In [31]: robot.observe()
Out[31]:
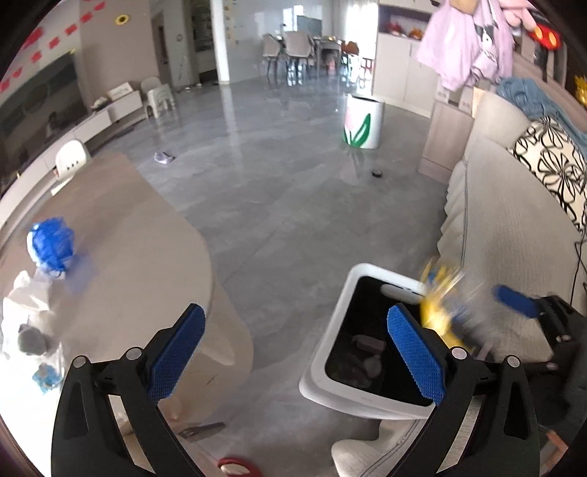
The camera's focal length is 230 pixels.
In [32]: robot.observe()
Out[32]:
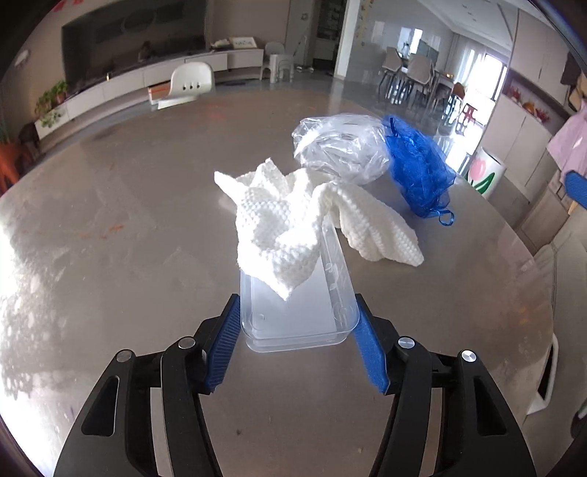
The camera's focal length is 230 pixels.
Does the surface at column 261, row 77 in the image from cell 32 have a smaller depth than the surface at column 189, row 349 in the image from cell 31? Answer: Nope.
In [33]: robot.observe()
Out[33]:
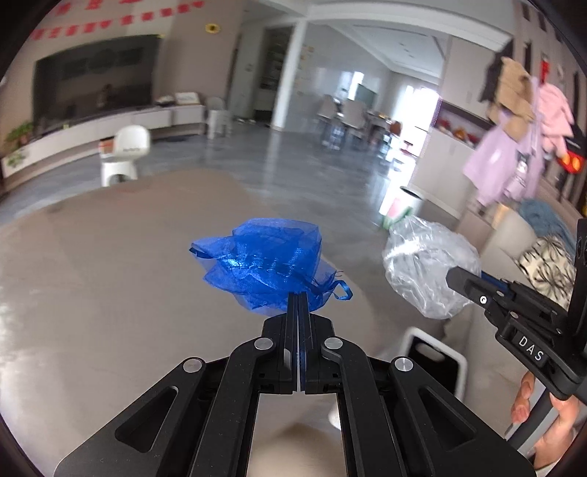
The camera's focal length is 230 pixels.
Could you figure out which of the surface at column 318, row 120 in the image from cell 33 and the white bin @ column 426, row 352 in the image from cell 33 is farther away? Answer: The surface at column 318, row 120 in the image from cell 33.
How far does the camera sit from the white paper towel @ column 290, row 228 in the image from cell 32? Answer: 0.107 metres.
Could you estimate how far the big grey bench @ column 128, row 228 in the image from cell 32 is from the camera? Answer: 0.146 metres.
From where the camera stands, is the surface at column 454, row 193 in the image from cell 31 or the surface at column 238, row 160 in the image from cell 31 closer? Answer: The surface at column 454, row 193 in the image from cell 31.
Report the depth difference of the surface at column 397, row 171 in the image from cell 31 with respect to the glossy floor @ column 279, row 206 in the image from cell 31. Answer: 0.166 metres.
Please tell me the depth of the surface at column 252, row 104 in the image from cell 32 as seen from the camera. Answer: 0.351 metres.
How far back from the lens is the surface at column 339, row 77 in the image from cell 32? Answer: 2.915 metres.
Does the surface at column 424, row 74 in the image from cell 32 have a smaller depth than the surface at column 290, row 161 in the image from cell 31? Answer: Nope.
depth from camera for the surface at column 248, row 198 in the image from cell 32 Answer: 0.131 metres.
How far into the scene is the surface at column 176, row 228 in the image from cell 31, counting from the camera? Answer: 0.234 metres.
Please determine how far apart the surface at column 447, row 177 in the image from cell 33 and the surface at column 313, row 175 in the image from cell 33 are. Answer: 1.551 metres.
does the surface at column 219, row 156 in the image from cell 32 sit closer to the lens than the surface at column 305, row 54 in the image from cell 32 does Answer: Yep.
